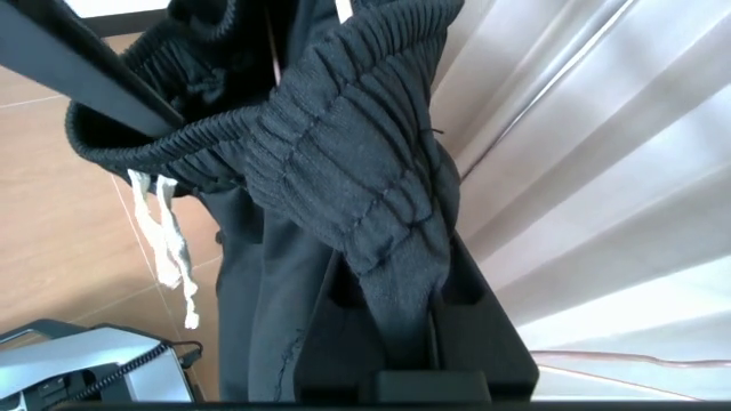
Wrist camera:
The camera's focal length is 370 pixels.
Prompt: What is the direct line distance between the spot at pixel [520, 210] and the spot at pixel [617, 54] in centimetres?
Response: 38.6 cm

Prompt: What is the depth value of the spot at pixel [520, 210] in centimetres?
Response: 87.1 cm

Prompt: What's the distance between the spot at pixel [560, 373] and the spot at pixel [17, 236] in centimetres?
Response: 156.1 cm

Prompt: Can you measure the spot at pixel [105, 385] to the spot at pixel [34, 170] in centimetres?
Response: 77.4 cm

